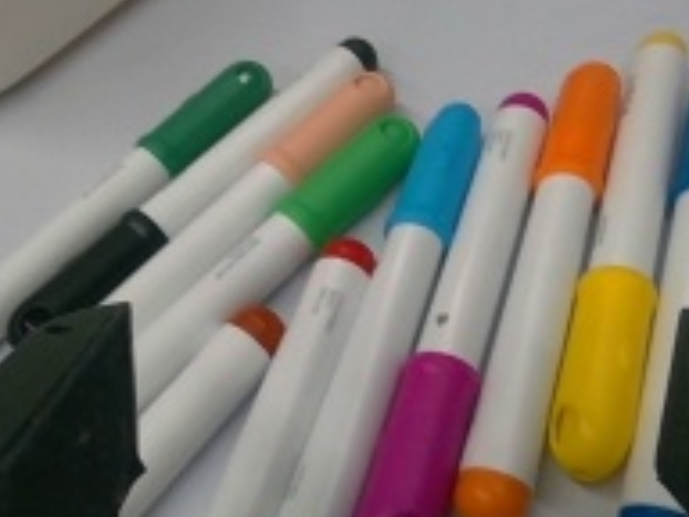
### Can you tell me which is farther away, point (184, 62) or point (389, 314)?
point (184, 62)

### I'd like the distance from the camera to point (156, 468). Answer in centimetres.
17.2 centimeters

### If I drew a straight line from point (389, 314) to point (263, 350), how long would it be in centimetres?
3.1 centimeters

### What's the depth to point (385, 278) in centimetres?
18.7 centimeters

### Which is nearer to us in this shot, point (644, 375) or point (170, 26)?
point (644, 375)

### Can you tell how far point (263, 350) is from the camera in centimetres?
18.4 centimeters

